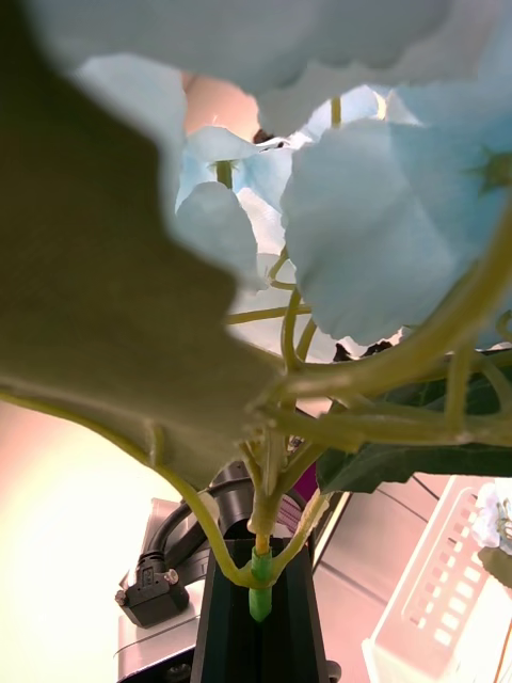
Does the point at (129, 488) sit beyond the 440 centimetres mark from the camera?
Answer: no
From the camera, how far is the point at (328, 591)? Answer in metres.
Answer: approx. 2.029 metres
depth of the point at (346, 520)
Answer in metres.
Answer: approx. 2.085 metres
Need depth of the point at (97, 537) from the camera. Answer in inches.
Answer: approx. 82.0 inches
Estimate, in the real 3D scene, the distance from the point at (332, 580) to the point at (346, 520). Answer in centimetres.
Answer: approx. 28.9 centimetres
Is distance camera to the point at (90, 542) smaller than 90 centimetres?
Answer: no
